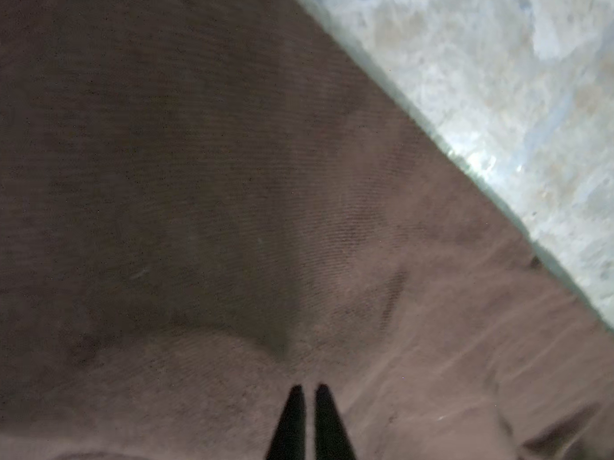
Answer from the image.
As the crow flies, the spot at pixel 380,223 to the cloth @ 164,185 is 71 mm.
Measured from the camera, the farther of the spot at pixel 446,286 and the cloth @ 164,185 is the spot at pixel 446,286.
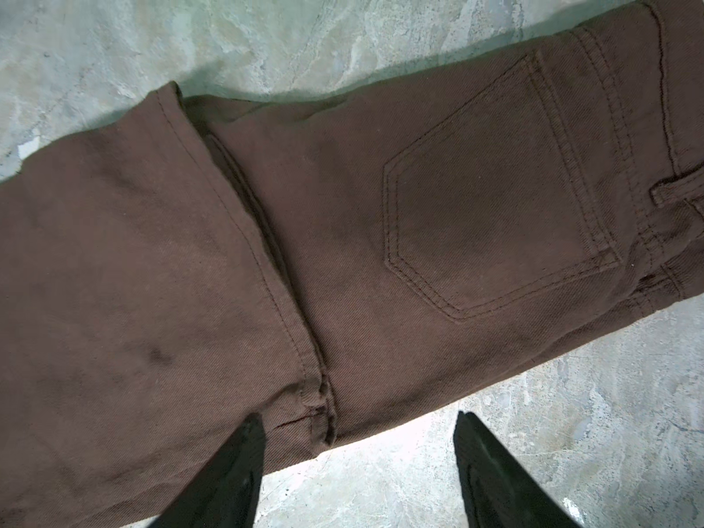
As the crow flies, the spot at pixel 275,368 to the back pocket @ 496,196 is 182 mm.
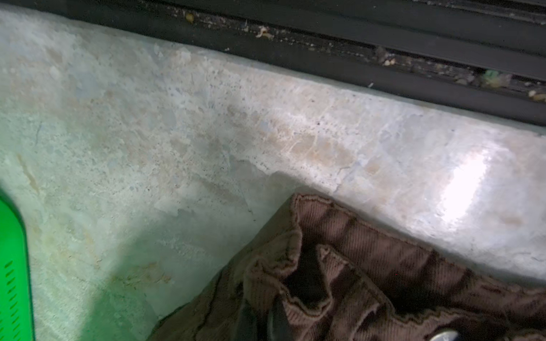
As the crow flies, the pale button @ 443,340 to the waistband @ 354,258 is 60 mm.
